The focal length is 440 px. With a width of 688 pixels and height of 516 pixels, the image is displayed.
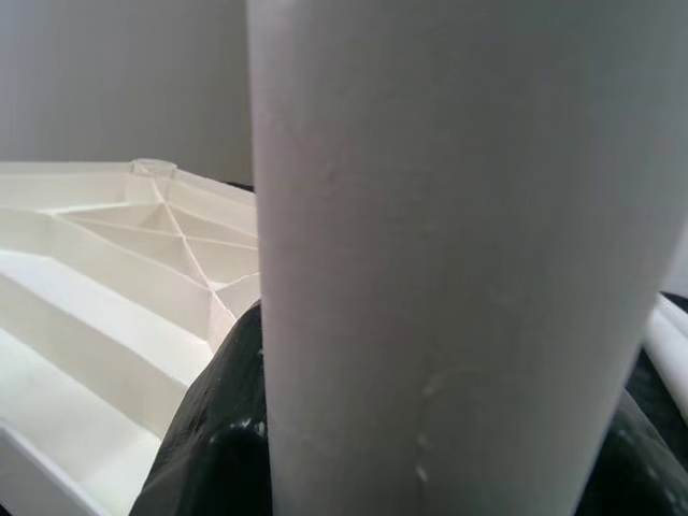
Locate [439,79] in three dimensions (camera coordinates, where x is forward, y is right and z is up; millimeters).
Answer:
(40, 9, 16)

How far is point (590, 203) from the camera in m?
0.045

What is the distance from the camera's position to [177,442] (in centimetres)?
5.7

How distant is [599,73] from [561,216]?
14 mm

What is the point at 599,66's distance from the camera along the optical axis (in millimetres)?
39

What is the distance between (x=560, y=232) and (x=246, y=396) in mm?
45

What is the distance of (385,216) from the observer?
4.5 cm

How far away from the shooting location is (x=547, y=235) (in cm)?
4.5

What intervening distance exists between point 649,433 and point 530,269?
37mm

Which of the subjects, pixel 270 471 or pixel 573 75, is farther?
pixel 270 471

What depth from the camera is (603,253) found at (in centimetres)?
4.7

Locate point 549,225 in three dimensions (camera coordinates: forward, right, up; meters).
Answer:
(0.045, 0.022, 0.003)

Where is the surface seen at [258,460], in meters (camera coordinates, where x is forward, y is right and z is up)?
(0.058, -0.012, -0.028)

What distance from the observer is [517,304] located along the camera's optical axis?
0.158ft

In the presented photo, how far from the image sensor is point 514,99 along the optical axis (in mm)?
40

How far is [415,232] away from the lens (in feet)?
0.149

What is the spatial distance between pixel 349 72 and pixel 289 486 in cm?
5.3

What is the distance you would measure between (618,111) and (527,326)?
2.4 cm
